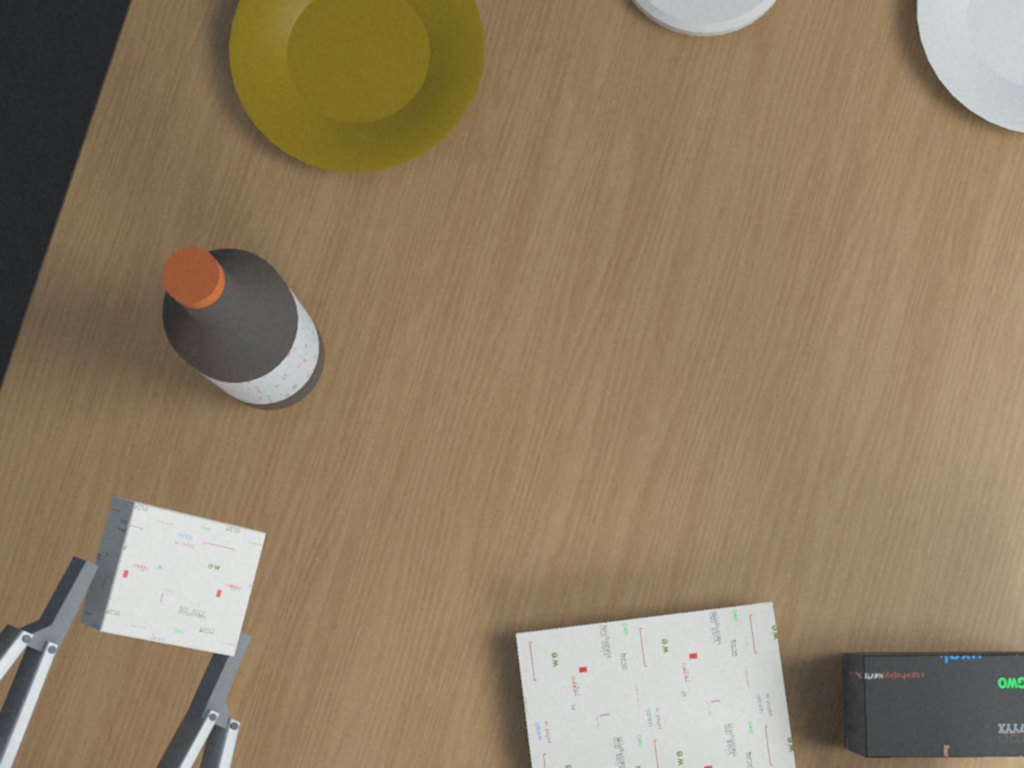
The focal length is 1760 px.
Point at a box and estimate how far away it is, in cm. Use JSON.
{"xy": [172, 577], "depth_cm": 93.8}
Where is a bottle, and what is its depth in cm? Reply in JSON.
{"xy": [241, 326], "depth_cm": 99.8}
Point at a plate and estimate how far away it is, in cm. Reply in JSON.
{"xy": [356, 76], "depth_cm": 124.4}
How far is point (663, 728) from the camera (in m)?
1.166
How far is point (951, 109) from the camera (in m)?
1.244
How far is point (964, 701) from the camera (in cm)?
111.8
